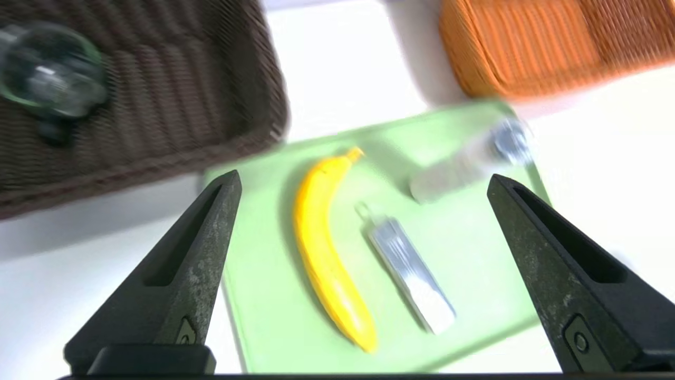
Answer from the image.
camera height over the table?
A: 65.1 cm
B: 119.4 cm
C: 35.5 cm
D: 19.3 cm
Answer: C
